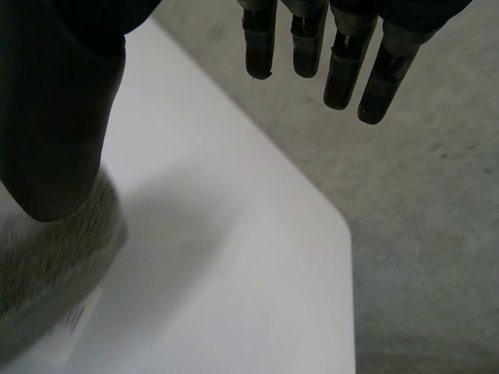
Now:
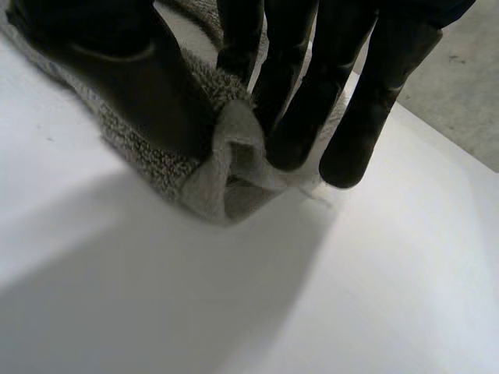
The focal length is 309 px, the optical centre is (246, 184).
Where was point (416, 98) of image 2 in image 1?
[277, 130]
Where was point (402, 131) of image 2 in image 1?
[245, 178]
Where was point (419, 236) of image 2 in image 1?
[181, 361]
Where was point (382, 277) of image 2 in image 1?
out of view
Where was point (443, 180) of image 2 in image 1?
[262, 244]
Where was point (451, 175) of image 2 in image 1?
[276, 232]
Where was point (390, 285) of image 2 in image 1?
out of view
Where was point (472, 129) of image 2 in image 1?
[319, 166]
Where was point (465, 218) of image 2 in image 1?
[264, 297]
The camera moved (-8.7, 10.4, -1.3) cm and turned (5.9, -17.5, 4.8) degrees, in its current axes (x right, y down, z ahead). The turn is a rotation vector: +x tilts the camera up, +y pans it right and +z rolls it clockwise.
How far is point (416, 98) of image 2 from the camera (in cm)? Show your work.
In image 1: (277, 130)
Lens distortion: small
Corrected for the turn = (277, 130) rotated by (-5.9, 17.5, -4.8) degrees = (374, 153)
Parallax in y = 153 - 98 = 55 px
Pixels from centre = 153 - 184 = -31 px
Depth = (focal length × move down - pixels from centre × move ahead) / parallax = (309 × 10.4 - (-31) × (-1.3)) / 55 = (3213.6 - 40.3) / 55 = 3173.3 / 55 = 57.7 cm
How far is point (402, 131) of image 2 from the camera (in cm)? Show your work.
In image 1: (245, 178)
Lens distortion: small
Corrected for the turn = (245, 178) rotated by (-5.9, 17.5, -4.8) degrees = (343, 207)
Parallax in y = 207 - 131 = 76 px
Pixels from centre = 207 - 184 = 23 px
Depth = (focal length × move down - pixels from centre × move ahead) / parallax = (309 × 10.4 - 23 × (-1.3)) / 76 = (3213.6 - (-29.9)) / 76 = 3243.5 / 76 = 42.7 cm
